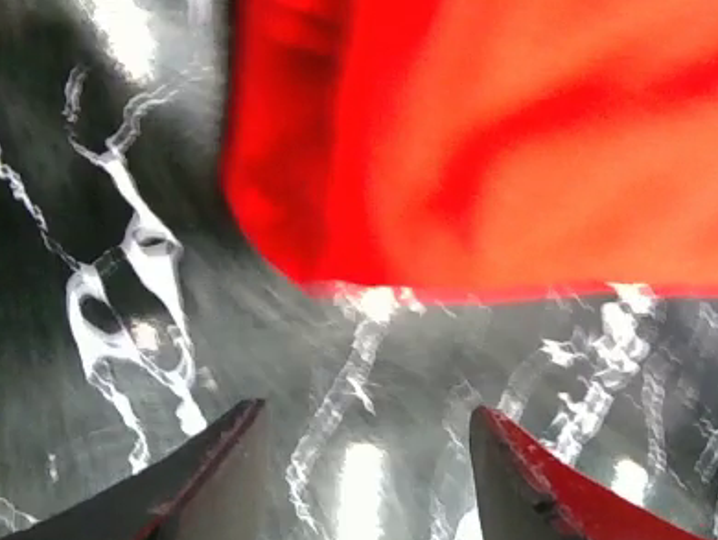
Question: how far to the red cloth at [516, 85] from the fingertips
Report lengths in cm.
Answer: 8 centimetres

